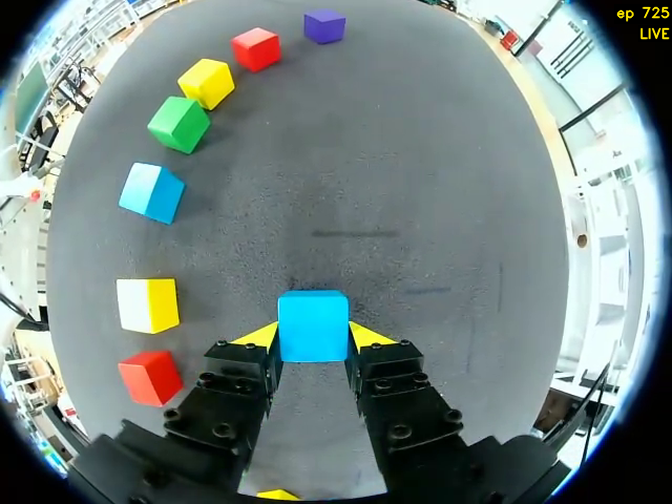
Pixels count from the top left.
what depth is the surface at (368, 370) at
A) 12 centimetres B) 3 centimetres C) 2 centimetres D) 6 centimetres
D
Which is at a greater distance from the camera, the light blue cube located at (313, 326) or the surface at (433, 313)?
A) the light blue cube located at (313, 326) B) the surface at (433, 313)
B
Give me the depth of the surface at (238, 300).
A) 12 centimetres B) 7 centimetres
A
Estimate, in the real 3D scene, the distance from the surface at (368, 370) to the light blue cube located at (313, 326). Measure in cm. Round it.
3 centimetres
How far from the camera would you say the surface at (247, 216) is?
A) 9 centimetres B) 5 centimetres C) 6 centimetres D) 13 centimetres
D
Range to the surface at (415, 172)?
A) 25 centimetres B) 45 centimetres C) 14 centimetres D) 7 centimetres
C
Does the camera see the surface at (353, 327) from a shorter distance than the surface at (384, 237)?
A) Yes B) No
A
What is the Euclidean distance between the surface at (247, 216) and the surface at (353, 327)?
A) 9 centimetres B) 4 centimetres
A
